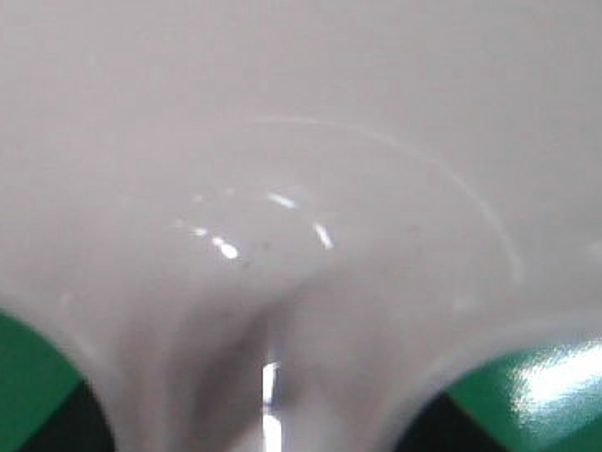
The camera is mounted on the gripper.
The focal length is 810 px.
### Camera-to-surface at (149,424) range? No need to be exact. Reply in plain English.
Maybe 4 inches.

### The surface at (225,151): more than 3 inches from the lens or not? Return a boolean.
True

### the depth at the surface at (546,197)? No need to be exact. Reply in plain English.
I'd say 5 inches.

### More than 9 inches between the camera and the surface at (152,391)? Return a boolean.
False

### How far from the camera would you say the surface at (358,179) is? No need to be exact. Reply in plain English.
The surface at (358,179) sits about 5 inches away.

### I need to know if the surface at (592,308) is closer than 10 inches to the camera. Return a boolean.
True

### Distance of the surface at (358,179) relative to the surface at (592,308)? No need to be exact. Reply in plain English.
Roughly 2 inches in a straight line.

